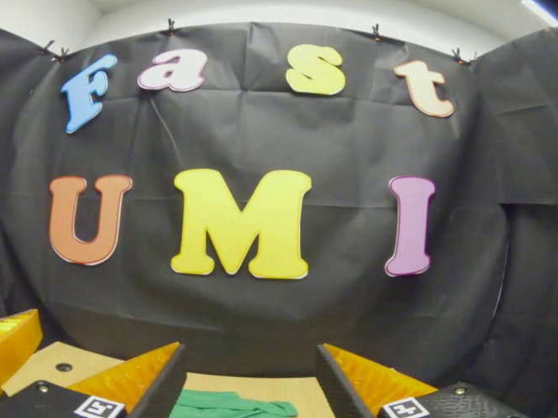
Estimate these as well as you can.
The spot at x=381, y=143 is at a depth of 71.3 cm.
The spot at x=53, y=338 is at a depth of 51.4 cm.
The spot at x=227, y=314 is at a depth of 60.1 cm.
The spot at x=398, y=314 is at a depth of 63.4 cm.
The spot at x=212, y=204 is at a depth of 64.0 cm.
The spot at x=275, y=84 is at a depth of 72.4 cm.
